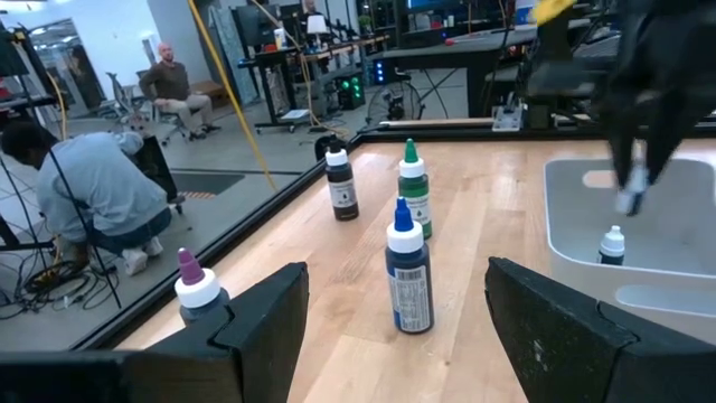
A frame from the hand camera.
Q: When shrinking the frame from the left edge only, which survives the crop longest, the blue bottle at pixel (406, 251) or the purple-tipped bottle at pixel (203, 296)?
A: the blue bottle
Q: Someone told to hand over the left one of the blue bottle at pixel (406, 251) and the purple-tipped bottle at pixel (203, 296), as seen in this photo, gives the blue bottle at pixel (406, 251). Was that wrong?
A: yes
